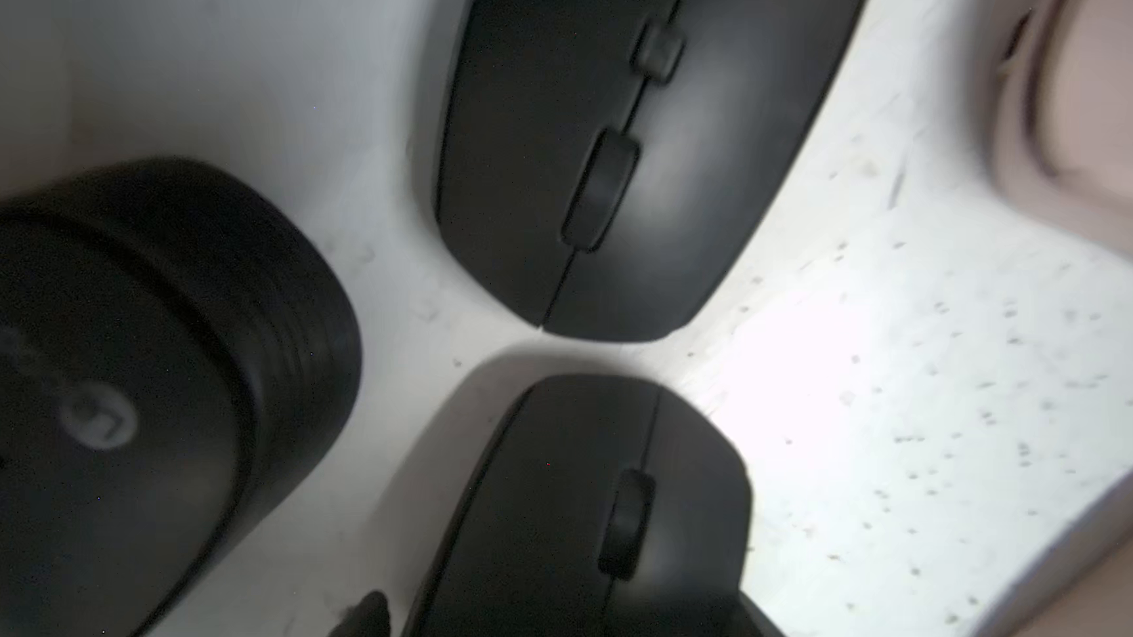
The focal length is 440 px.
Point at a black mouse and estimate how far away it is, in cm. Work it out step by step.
Location: (631, 111)
Edges: (441, 158), (793, 158)
Size in the image = 793 − 441 = 352 px
True size ≈ 5.7 cm
Depth = focal length × true size ÷ size in the image = 440 × 5.7 ÷ 352 = 7.1 cm
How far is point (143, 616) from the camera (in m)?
0.074
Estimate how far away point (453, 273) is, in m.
0.092
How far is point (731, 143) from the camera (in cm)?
6.9
